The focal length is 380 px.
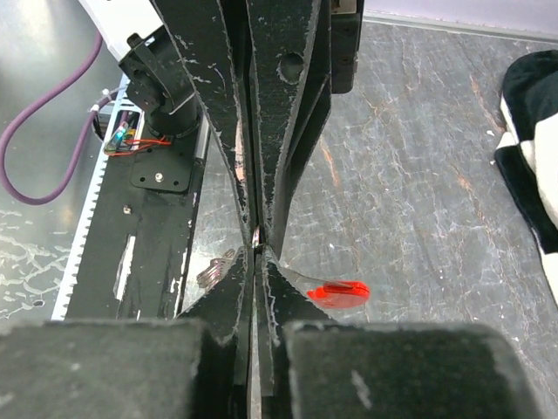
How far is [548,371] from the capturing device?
0.417 metres

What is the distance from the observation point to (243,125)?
127 millimetres

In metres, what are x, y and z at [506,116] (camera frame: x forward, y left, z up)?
(0.519, -0.305, 0.125)

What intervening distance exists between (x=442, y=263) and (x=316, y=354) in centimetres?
46.2

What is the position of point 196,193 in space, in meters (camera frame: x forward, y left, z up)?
(0.448, 0.099, 0.019)

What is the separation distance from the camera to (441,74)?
0.563 m

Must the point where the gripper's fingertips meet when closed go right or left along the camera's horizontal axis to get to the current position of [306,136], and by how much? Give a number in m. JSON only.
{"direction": "right", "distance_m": 0.021}

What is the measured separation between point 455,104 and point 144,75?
0.425 m

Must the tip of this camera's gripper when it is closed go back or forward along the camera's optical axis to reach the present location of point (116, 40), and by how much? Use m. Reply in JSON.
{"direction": "forward", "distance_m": 0.187}

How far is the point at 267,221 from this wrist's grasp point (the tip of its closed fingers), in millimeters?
15

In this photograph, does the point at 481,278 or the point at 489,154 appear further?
the point at 489,154

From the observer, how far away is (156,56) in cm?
34.1

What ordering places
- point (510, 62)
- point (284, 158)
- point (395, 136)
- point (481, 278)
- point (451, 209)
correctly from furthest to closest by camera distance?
point (510, 62)
point (395, 136)
point (451, 209)
point (481, 278)
point (284, 158)

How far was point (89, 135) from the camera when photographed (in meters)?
0.460

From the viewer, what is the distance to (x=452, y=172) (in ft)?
1.641

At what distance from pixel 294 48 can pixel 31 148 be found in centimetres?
45.4

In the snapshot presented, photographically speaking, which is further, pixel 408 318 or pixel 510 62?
pixel 510 62

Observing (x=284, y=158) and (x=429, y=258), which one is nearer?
(x=284, y=158)

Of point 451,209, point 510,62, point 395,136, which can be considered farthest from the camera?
point 510,62

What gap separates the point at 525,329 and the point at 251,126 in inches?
17.55

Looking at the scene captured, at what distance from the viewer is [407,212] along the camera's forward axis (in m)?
0.471

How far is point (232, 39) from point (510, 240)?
474mm

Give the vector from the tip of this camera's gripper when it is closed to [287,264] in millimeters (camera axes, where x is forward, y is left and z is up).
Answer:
(279, -18, -45)

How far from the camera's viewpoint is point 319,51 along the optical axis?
138 millimetres

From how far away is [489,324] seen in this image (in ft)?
1.408

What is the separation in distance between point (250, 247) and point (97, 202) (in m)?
0.348

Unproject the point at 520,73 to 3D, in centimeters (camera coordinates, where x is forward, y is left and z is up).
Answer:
(54.1, -33.7, 19.0)
